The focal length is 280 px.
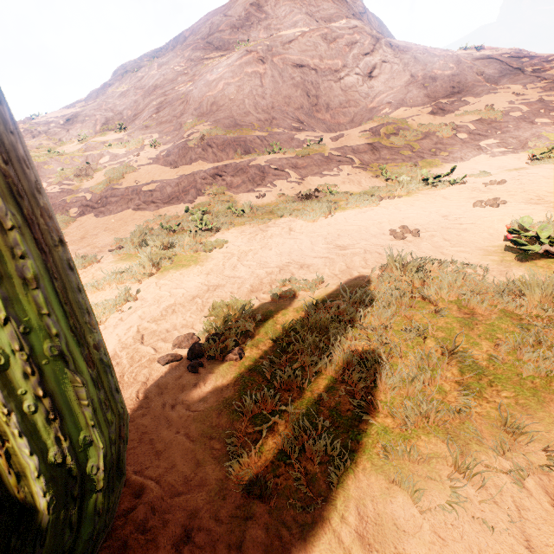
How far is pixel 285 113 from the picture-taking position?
17109 millimetres

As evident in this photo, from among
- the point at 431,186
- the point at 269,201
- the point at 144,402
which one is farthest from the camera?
the point at 269,201

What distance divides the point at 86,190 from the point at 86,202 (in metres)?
1.18

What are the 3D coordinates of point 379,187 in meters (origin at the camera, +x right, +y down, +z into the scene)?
(3.64, -3.18, 9.84)

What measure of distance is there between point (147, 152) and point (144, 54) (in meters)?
30.3

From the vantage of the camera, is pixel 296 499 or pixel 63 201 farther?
pixel 63 201

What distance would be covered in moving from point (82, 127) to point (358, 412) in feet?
107

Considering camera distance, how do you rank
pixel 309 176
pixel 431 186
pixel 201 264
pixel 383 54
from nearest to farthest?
pixel 201 264, pixel 431 186, pixel 309 176, pixel 383 54

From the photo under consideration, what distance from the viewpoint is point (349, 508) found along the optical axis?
117 cm

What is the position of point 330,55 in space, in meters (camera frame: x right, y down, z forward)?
(3.70, -15.36, 19.23)

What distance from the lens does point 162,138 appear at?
17484 mm

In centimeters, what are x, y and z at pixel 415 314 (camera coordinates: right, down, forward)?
(130, 35, 260)

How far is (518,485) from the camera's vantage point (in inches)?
44.8

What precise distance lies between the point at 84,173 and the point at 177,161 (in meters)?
4.98

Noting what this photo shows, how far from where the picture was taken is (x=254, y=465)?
4.72ft

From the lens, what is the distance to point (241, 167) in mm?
12273

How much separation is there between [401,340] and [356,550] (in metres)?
1.52

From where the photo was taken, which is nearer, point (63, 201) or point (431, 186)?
point (431, 186)

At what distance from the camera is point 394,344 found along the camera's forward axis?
7.10 ft

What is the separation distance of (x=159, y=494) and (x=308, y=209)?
293 inches

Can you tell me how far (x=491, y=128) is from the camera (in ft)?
42.7

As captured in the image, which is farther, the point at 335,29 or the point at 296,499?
the point at 335,29

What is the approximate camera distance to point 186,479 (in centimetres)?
143
